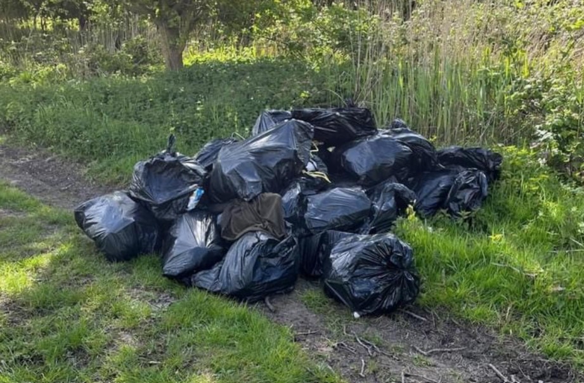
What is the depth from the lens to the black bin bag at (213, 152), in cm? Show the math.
Opposite edges: (204, 169), (235, 138)
Actual size across the line of sight ≈ 30.9 cm
Apparent size = √((235 − 204)² + (169 − 138)²) = 44 px
Focal length ≈ 570 px
Depth = focal length × actual size / apparent size = 570 × 30.9 / 44 = 400.3 cm
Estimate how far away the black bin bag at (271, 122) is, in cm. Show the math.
Opposite edges: (251, 131), (290, 112)
Actual size across the line of sight ≈ 31.0 cm
Apparent size = √((290 − 251)² + (131 − 112)²) = 43 px
Depth = focal length × actual size / apparent size = 570 × 31.0 / 43 = 410.9 cm
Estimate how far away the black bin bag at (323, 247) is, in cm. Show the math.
Opposite edges: (338, 230), (303, 275)
Actual size across the line of sight ≈ 33.7 cm
Apparent size = √((338 − 303)² + (275 − 230)²) = 57 px
Depth = focal length × actual size / apparent size = 570 × 33.7 / 57 = 337.0 cm
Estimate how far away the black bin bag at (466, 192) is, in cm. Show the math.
Opposite edges: (468, 168), (467, 212)
Actual size across the line of sight ≈ 28.1 cm
Apparent size = √((468 − 467)² + (212 − 168)²) = 44 px
Depth = focal length × actual size / apparent size = 570 × 28.1 / 44 = 364.0 cm
